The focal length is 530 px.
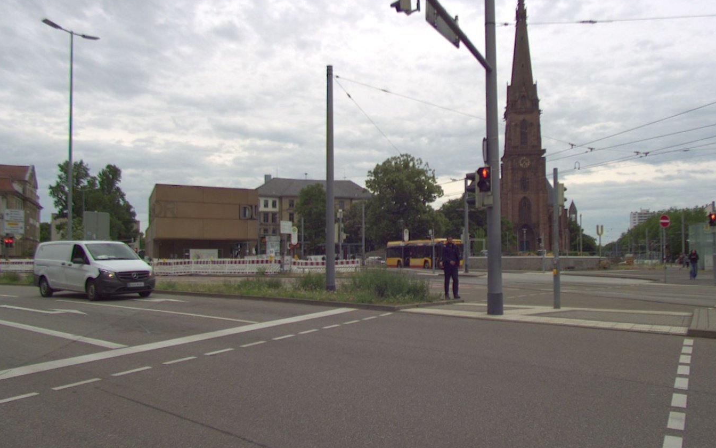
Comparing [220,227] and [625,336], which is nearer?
[625,336]

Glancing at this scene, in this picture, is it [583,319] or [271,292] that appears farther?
[271,292]

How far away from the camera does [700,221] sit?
4659 cm

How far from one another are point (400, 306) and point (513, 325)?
3.48 m

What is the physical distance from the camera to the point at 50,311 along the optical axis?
13662 millimetres

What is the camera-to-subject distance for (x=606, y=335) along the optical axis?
26.9ft

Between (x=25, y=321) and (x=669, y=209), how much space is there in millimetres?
26355

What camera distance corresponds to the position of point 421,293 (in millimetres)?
14758

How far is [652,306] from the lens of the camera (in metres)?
13.0

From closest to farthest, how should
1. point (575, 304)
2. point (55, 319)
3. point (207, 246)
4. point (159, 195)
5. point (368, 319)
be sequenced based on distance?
point (368, 319), point (55, 319), point (575, 304), point (159, 195), point (207, 246)

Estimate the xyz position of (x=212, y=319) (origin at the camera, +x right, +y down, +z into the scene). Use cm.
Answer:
(-302, 193, 1115)

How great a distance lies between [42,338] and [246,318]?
370cm

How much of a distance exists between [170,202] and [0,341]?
40.6 metres

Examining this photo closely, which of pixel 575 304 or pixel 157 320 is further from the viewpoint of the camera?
pixel 575 304

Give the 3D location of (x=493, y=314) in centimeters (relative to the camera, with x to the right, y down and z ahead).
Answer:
(277, 181, 1075)

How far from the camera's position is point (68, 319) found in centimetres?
1186

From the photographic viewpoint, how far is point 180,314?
478 inches

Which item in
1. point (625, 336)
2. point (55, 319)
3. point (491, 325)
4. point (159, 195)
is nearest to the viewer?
point (625, 336)

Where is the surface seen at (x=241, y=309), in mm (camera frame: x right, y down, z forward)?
(-2804, 2013, 12852)

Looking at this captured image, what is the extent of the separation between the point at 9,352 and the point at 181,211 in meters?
41.9

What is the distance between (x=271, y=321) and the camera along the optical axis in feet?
34.5

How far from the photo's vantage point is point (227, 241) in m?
52.0

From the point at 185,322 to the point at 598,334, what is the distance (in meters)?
7.66
